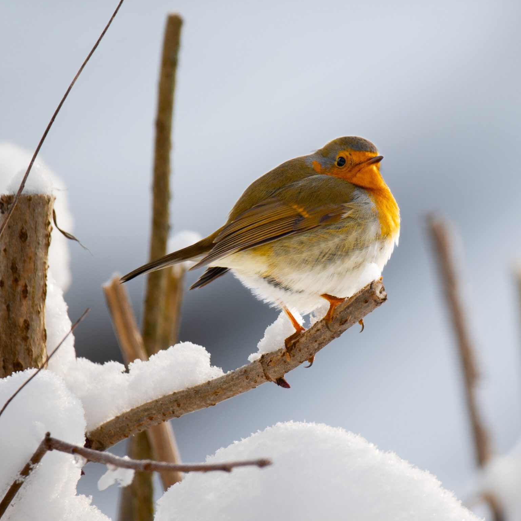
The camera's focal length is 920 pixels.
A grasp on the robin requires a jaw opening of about 69 millimeters.
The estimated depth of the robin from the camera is 422 millimeters.
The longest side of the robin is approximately 130 millimeters.
